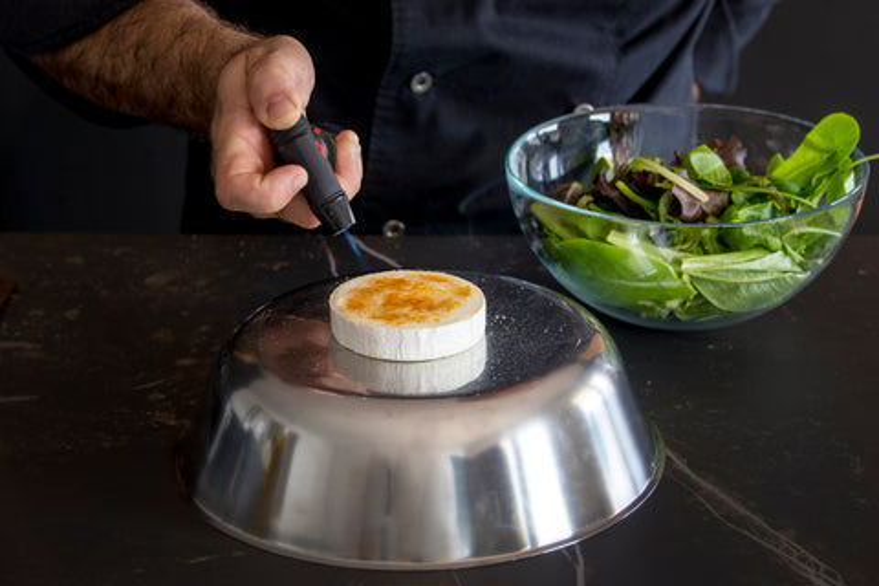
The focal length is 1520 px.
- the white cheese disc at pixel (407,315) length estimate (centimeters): 8.5
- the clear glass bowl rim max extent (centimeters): 22.9
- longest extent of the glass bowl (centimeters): 21.0
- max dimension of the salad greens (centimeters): 19.8
